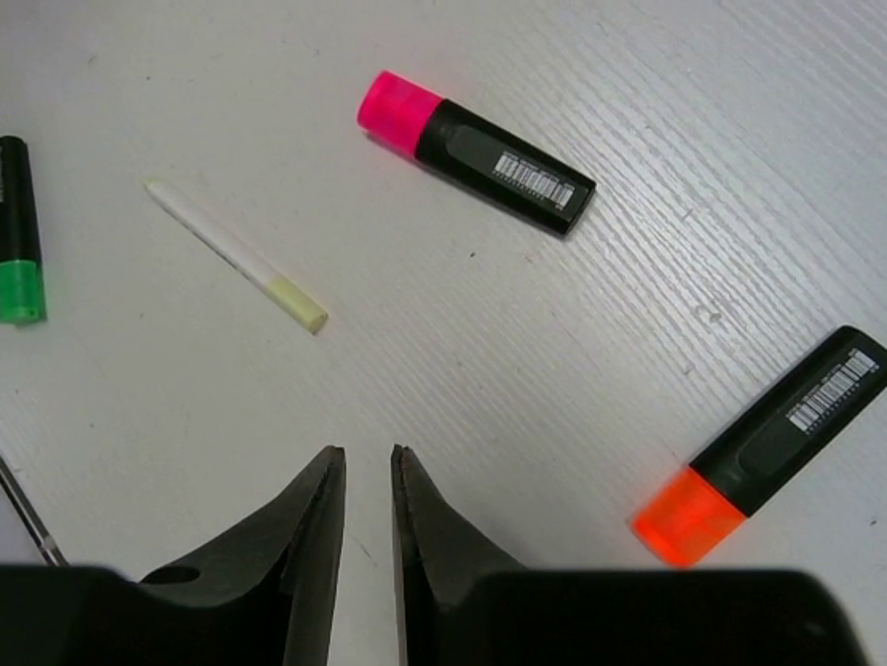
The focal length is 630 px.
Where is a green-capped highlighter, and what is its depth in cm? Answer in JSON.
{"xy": [16, 229], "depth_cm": 34.5}
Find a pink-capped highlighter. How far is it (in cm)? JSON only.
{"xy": [477, 152], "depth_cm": 25.4}
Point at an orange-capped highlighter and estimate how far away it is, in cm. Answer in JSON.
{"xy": [769, 449], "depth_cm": 22.2}
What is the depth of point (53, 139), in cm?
35.0
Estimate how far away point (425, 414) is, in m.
0.279
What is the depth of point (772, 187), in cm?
23.0
